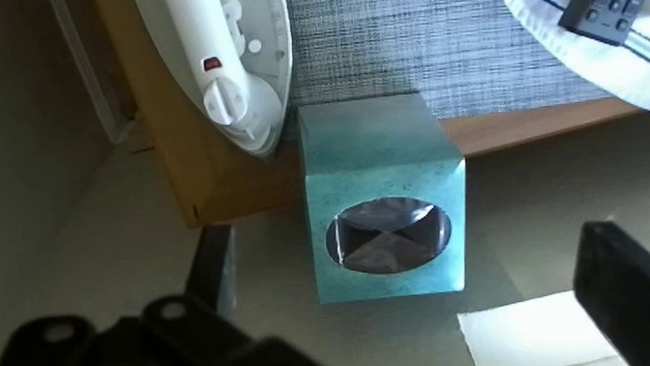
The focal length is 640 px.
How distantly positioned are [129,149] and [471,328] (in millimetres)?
679

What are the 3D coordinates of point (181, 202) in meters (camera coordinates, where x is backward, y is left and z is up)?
(-0.585, 0.133, -0.018)

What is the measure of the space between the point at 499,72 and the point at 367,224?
0.631ft

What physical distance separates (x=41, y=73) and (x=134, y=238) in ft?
0.997

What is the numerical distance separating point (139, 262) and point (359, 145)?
1.209ft

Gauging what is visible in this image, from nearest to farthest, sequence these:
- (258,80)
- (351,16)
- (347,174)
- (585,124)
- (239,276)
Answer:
(347,174) < (258,80) < (351,16) < (585,124) < (239,276)

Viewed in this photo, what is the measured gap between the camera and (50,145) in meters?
0.873

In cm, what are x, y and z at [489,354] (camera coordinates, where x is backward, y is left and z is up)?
(-54.2, -13.5, -14.1)

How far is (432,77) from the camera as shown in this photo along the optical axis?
1.802 ft

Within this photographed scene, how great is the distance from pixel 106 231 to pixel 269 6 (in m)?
0.450

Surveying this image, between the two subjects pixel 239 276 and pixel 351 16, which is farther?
pixel 239 276

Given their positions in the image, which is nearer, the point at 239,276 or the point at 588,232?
the point at 588,232

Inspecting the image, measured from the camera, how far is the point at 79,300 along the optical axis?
26.72 inches

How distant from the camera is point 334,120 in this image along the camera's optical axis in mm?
513

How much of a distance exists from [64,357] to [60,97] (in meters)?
0.916

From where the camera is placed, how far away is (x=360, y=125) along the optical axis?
1.633 feet

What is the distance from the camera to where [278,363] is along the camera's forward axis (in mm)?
93

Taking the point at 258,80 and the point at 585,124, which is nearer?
the point at 258,80

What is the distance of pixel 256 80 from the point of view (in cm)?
47.2

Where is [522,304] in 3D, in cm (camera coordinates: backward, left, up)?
(-52.2, -15.6, -9.6)

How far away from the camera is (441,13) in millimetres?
527

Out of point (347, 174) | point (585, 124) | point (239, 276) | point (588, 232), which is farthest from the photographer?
point (239, 276)

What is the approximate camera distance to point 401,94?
1.817ft
